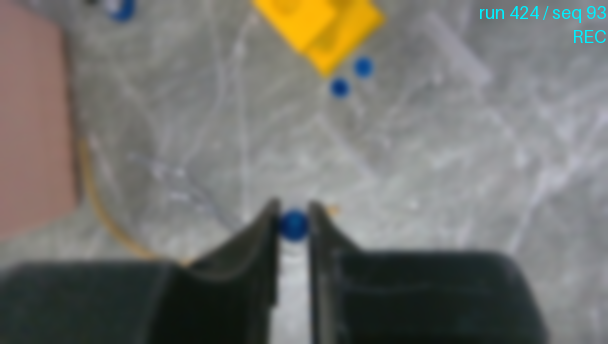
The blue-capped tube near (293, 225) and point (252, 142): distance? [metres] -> 0.223 m
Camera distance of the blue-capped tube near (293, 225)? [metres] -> 0.136 m
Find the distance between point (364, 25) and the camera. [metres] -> 0.285 m
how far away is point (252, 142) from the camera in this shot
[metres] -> 0.345 m
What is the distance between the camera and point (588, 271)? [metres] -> 0.279 m
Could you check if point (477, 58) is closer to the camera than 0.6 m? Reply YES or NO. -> YES
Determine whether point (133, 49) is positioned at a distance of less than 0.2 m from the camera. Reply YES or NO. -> NO
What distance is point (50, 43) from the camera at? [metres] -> 0.369 m
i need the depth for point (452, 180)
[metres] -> 0.298 m
